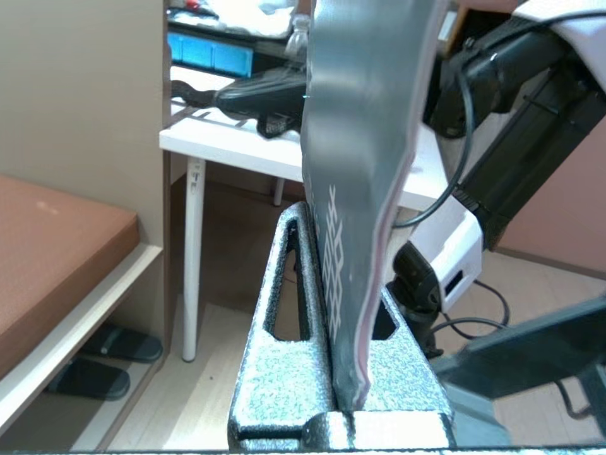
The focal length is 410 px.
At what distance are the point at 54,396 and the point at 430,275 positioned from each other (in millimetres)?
962

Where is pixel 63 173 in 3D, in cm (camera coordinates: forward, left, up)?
(93.8, 56.6, 12.7)

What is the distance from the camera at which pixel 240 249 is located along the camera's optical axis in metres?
1.714

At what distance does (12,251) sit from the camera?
0.737m

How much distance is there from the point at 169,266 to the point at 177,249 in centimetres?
5.5

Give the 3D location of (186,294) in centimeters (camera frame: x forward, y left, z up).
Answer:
(107.5, 31.1, -17.6)

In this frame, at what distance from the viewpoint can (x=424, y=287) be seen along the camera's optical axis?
514 millimetres

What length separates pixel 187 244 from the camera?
100.0cm

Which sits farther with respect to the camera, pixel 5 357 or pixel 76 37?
pixel 76 37

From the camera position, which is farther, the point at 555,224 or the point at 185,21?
the point at 555,224

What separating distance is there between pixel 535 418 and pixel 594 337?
130.9 centimetres

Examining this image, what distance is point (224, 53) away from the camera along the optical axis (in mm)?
1205

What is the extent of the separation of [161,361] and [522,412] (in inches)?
43.14

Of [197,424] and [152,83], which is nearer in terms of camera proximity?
[152,83]

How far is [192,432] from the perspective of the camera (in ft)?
3.377

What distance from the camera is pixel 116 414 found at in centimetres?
97.0

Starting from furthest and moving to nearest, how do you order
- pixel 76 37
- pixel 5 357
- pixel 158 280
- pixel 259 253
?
pixel 259 253
pixel 158 280
pixel 76 37
pixel 5 357

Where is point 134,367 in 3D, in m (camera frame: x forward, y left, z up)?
(1.075, 0.455, -0.375)

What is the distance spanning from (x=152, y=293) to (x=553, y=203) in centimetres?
176.8

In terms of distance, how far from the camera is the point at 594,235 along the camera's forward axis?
196.8 cm

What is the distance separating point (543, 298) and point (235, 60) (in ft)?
5.295

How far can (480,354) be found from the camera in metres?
0.245

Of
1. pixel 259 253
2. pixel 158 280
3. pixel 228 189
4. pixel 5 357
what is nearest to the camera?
pixel 5 357
